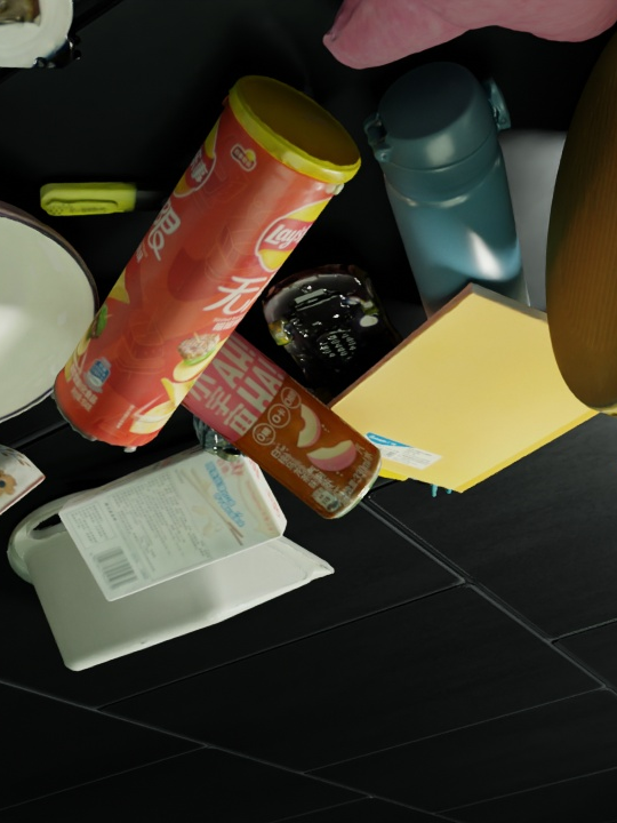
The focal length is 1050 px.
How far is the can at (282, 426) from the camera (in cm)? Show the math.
Opposite edges: (207, 368), (366, 495)
Real span across the line of sight: about 13.0 cm
Span in the image = sqrt((366 - 207)^2 + (495 - 368)^2) = 203 px
Distance = focal length * real span / span in the image = 1050 * 13.0 / 203 = 67.2 cm
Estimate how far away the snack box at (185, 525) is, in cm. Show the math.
Opposite edges: (80, 555), (266, 482)
Real span across the line of sight: about 15.3 cm
Span in the image = sqrt((266 - 80)^2 + (555 - 482)^2) = 200 px
Distance = focal length * real span / span in the image = 1050 * 15.3 / 200 = 80.3 cm
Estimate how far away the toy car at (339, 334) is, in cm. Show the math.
Opposite edges: (292, 275), (364, 373)
Real span across the line of sight: about 7.8 cm
Span in the image = sqrt((364 - 292)^2 + (373 - 275)^2) = 122 px
Distance = focal length * real span / span in the image = 1050 * 7.8 / 122 = 67.1 cm
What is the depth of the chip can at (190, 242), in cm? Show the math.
Opposite edges: (315, 102), (71, 424)
Real span across the line of sight: about 21.6 cm
Span in the image = sqrt((315 - 71)^2 + (424 - 102)^2) = 404 px
Distance = focal length * real span / span in the image = 1050 * 21.6 / 404 = 56.1 cm
